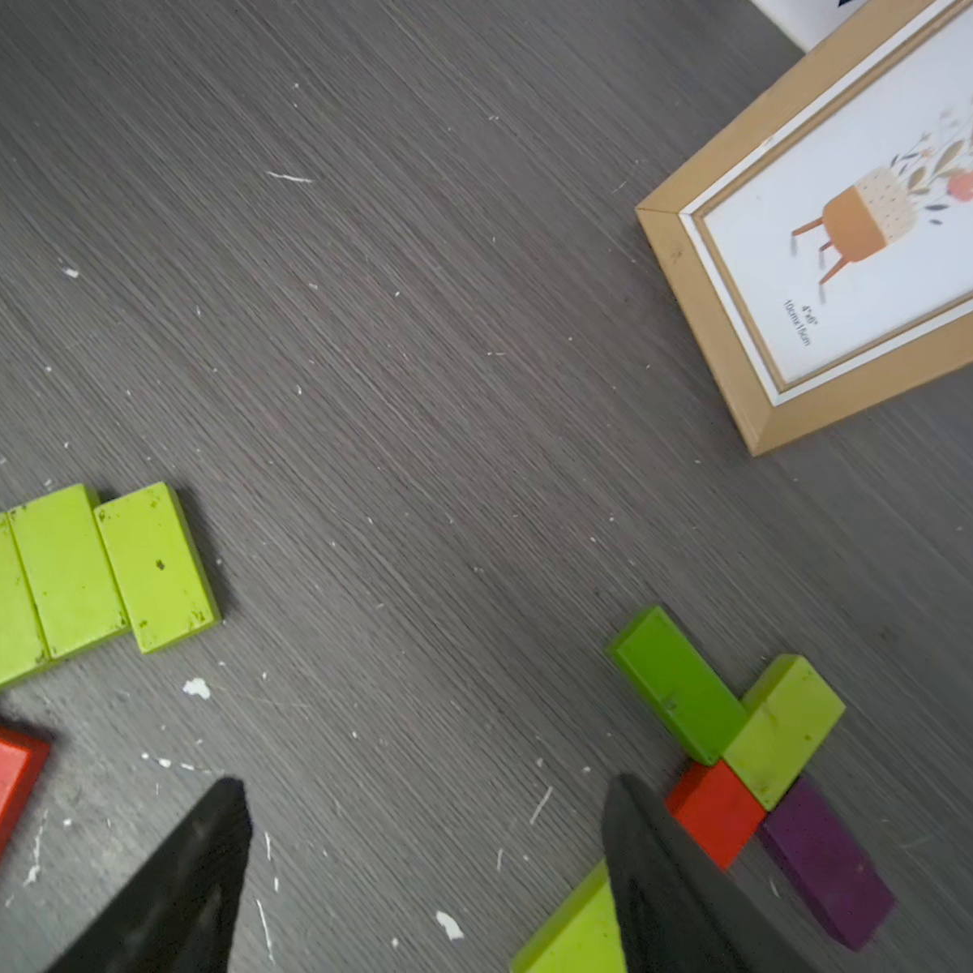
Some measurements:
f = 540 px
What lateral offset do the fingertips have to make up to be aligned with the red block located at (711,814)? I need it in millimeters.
From here, 109 millimeters right.
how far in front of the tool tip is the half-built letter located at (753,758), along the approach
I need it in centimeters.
It's 9.5 centimeters.
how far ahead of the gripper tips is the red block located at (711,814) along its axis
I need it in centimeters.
The red block located at (711,814): 8.0 centimeters.
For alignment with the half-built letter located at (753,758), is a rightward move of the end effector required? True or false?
True
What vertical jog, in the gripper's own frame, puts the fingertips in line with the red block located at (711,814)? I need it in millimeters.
Shift 119 millimeters down.
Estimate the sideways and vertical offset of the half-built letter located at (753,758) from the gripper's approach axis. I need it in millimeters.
Move 130 millimeters right and 106 millimeters down.
